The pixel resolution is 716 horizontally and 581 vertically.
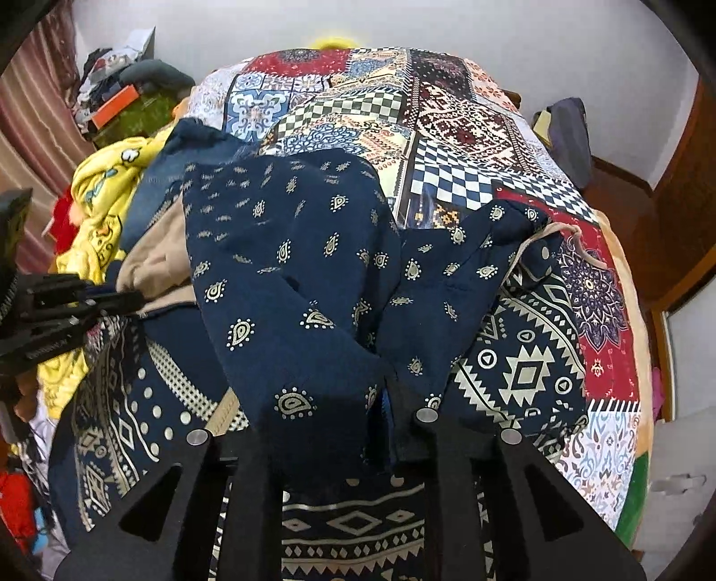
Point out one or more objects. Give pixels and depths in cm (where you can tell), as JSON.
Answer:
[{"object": "navy printed garment", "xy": [287, 250], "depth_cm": 14.0}, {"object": "cluttered shelf", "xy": [121, 94]}, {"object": "patchwork bedspread", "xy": [466, 130], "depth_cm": 36.8}, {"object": "dark bag", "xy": [568, 130]}]

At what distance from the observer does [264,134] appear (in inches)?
18.35

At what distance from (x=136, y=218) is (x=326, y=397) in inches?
18.59

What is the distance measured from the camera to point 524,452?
55mm

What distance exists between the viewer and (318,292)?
0.417 ft

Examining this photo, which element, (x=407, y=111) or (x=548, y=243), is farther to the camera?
(x=407, y=111)

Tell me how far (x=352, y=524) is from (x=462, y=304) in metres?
0.136

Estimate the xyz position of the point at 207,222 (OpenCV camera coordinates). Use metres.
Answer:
(-0.090, -0.047, 0.156)

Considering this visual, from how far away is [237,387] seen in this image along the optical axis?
8.9cm

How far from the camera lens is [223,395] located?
0.150 meters

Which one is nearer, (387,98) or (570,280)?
(570,280)

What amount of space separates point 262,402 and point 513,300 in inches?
6.49

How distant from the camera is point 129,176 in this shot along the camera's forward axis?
372 mm

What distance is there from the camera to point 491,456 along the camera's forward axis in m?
0.060

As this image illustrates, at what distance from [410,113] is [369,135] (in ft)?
0.459

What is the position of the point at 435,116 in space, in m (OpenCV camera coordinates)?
(0.137, -0.286, 0.356)

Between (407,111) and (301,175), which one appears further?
(407,111)

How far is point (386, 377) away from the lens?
0.094m
